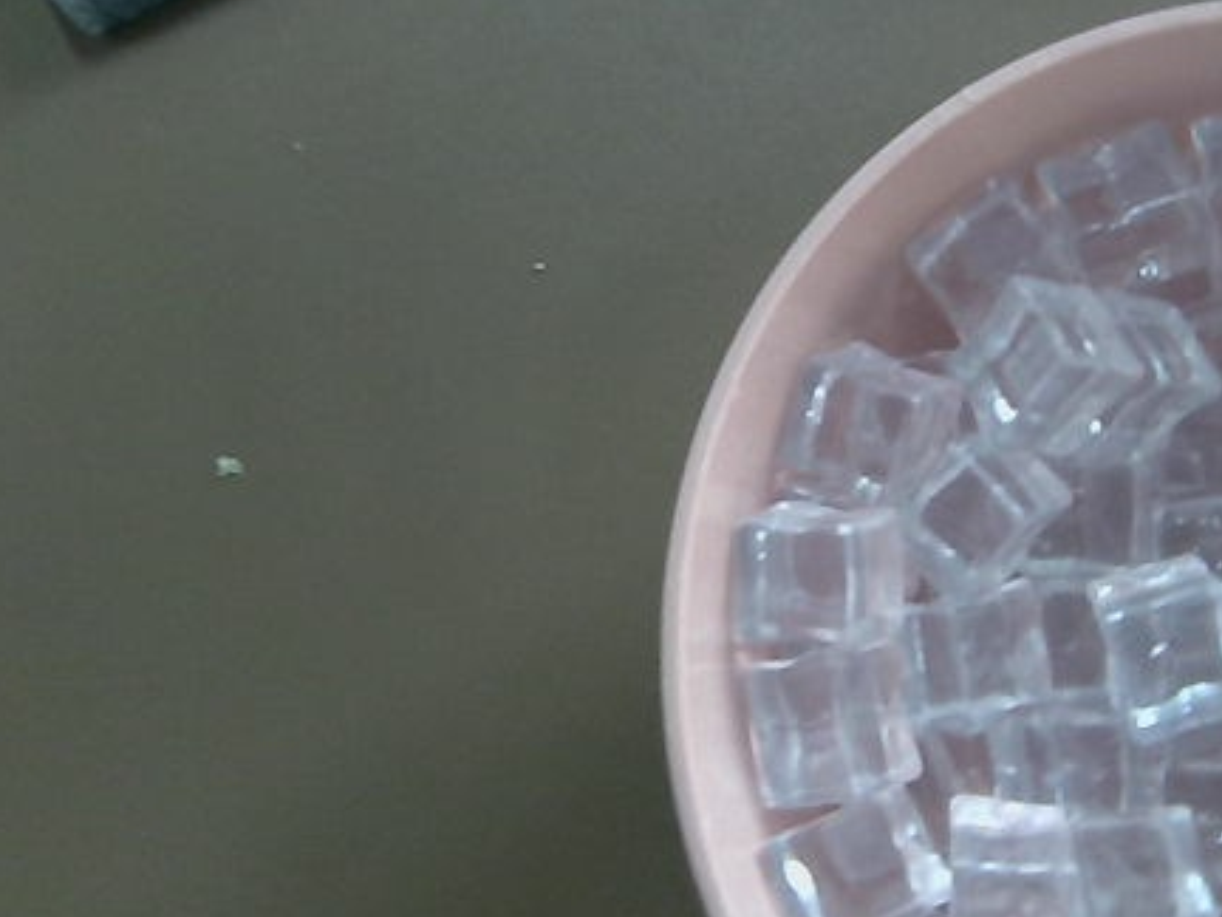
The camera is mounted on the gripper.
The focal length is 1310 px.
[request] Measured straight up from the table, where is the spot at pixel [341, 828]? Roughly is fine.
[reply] 0 centimetres
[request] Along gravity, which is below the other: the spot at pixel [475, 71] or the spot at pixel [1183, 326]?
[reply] the spot at pixel [475, 71]
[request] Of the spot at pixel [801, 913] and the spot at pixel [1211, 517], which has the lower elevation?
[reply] the spot at pixel [1211, 517]
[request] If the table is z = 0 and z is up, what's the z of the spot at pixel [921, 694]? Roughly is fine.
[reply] 6 centimetres
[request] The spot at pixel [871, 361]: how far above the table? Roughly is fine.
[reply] 6 centimetres
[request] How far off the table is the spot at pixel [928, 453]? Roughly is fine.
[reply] 7 centimetres
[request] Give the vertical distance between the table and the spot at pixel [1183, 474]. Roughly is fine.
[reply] 5 centimetres
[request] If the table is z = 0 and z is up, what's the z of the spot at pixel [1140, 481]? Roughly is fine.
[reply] 6 centimetres
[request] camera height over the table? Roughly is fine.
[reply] 30 centimetres
